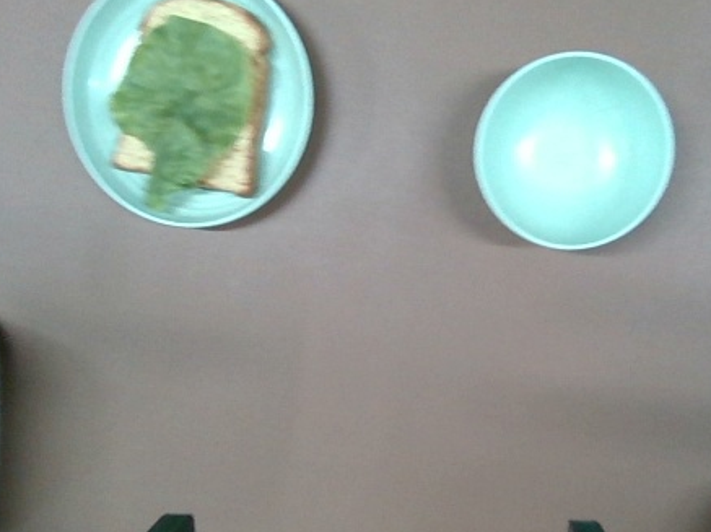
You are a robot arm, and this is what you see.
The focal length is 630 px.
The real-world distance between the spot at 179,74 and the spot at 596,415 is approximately 427 mm.
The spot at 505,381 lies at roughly 507 mm from the camera.
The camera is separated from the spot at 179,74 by 512 mm.
